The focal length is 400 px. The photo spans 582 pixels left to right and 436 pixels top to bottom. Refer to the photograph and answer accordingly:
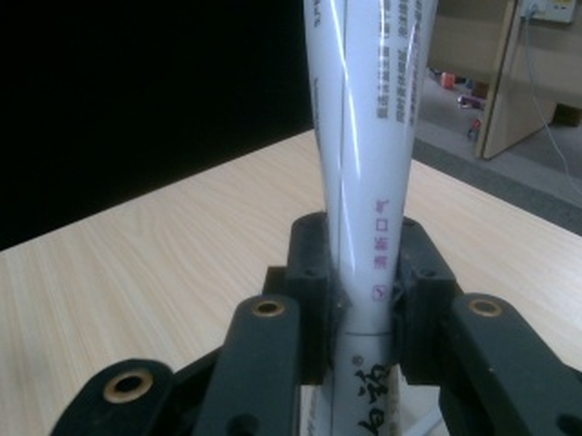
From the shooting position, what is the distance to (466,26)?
1.560 metres

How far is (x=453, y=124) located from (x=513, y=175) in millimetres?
524

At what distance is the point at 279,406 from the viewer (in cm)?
5.0

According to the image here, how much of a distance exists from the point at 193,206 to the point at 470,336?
0.470 m

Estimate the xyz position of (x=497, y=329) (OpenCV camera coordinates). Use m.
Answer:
(0.034, 0.018, 0.063)

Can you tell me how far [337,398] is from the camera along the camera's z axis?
0.085 m

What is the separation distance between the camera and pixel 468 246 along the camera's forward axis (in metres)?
0.402

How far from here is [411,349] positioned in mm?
78

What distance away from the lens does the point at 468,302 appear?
0.233 feet

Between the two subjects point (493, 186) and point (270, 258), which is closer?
point (270, 258)

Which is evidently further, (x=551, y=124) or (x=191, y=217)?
(x=551, y=124)

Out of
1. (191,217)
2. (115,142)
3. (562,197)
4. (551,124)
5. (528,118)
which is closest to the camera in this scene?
(191,217)

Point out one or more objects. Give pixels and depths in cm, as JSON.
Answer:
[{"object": "tube", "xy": [368, 164], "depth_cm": 8.0}]

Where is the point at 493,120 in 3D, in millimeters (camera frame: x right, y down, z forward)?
(856, -411, 1610)

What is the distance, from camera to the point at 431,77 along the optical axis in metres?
2.511

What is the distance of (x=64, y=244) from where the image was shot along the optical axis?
0.469m

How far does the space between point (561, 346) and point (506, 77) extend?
1.507m

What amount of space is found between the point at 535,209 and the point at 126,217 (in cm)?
142.1
